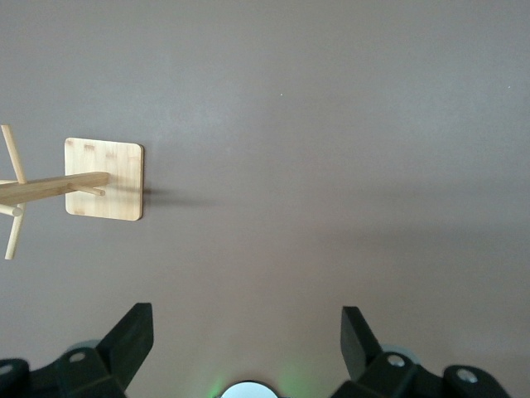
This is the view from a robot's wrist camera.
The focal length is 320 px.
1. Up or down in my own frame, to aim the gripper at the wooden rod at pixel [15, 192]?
up
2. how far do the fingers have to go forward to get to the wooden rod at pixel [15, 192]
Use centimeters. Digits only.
26.0
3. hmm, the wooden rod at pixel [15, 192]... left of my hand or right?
left
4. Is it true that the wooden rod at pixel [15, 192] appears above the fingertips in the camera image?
yes
